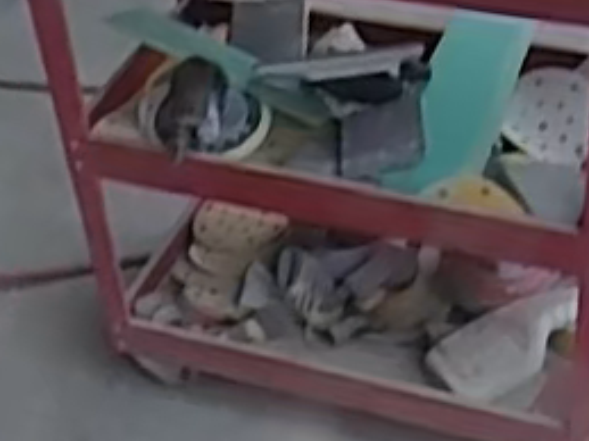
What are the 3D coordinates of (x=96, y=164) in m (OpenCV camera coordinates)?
(-0.232, -0.065, 1.508)

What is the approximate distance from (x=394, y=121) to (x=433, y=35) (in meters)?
0.163

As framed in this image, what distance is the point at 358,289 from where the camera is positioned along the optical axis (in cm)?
168.5

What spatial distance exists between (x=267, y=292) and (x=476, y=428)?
33.6cm

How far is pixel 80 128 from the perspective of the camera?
1.481m

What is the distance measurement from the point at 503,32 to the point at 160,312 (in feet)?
1.939

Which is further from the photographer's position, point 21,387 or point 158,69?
point 21,387

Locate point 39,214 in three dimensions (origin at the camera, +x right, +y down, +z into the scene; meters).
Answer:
(-0.428, -0.010, 2.167)

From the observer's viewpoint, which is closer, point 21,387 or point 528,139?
point 528,139

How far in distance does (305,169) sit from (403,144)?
12.5 cm

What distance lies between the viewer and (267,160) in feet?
4.916

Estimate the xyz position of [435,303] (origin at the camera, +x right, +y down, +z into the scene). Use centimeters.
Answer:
(18.4, 10.8, 168.0)

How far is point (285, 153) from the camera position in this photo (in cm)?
150.1

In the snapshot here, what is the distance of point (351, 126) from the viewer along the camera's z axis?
4.899ft

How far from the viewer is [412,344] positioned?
1643 mm

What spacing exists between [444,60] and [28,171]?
3.016 ft

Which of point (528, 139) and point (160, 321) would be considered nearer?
point (528, 139)

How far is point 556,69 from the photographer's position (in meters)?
1.570

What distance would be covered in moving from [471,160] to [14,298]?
2.963 feet

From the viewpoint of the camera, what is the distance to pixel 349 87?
152.8 cm

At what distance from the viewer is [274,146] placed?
4.943ft
